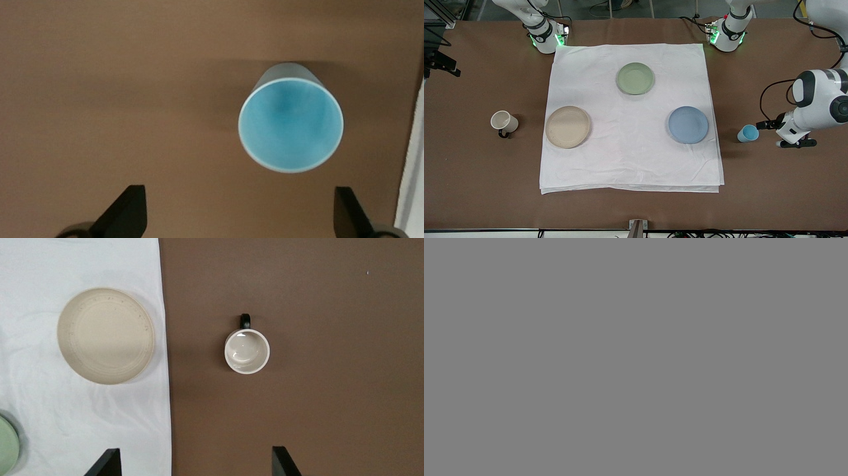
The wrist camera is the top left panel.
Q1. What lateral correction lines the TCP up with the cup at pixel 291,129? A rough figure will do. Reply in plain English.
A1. For the cup at pixel 291,129: 39 mm right.

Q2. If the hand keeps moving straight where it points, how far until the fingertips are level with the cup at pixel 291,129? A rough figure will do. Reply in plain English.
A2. That'd be 134 mm.

